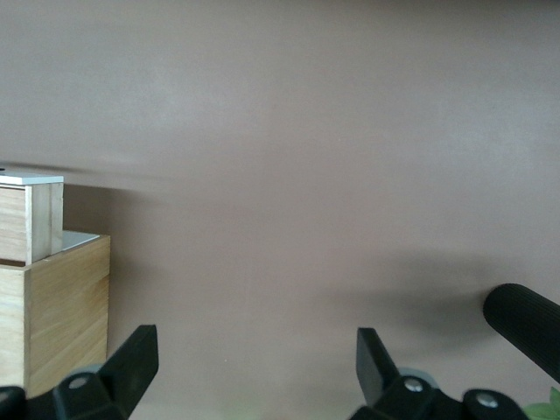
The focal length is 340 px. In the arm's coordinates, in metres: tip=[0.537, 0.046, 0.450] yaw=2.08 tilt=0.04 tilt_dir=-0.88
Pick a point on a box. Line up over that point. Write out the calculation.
Box: pixel (30, 196)
Where the gripper would land: (284, 213)
Offset right in the picture ≈ -0.331 m
Offset up in the picture ≈ 0.049 m
Picture right, in the arm's axes = (cos(yaw), sin(yaw)) = (cos(2.08), sin(2.08)) = (-0.487, 0.873)
Picture up, in the arm's axes = (-sin(yaw), cos(yaw)) = (-0.873, -0.487)
Move = offset right * picture right + offset up * picture up = -0.331 * (-0.487, 0.873) + 0.049 * (-0.873, -0.487) = (0.118, -0.313) m
Target = tip + move = (0.537, 0.046) + (0.118, -0.313) = (0.655, -0.267) m
Distance to move = sqrt(0.118^2 + (-0.313)^2) = 0.335 m
Lined up before the move (within 0.02 m)? 0.335 >= 0.02, so no
